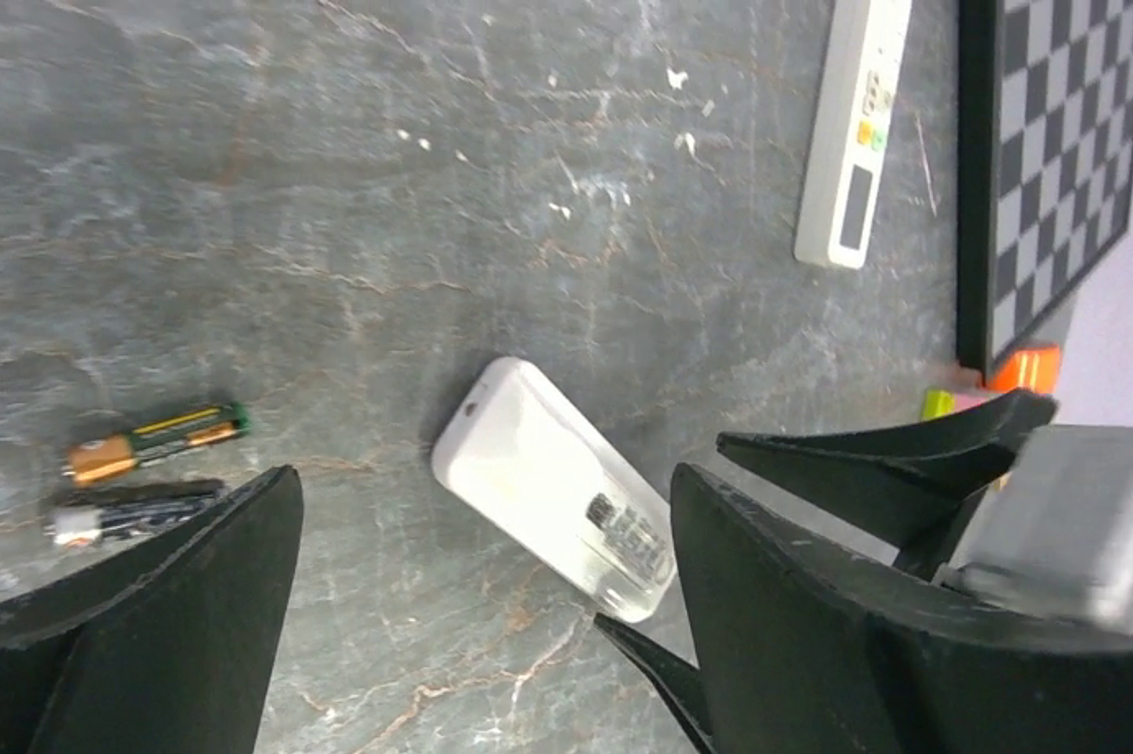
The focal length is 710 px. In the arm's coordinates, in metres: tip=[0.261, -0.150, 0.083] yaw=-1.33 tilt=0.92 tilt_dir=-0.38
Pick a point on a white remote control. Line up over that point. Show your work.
White remote control: at (856, 86)
Going straight down, the gripper lands at: (330, 423)
Error right in the picture ~ 0.250 m
Error up in the picture ~ 0.126 m
Picture right, in the arm's axes = (cos(yaw), sin(yaw)) = (cos(-1.33), sin(-1.33)) = (0.238, -0.971)
Picture up, in the arm's axes = (-sin(yaw), cos(yaw)) = (0.971, 0.238)
Move = error right * picture right + error up * picture up = 0.250 * (0.238, -0.971) + 0.126 * (0.971, 0.238) = (0.182, -0.213) m
Goal = tip + move = (0.261, -0.150) + (0.182, -0.213) = (0.443, -0.363) m
Length of the move = sqrt(0.182**2 + (-0.213)**2) = 0.280 m
Lined up already (within 0.02 m)? 0.280 >= 0.02, so no
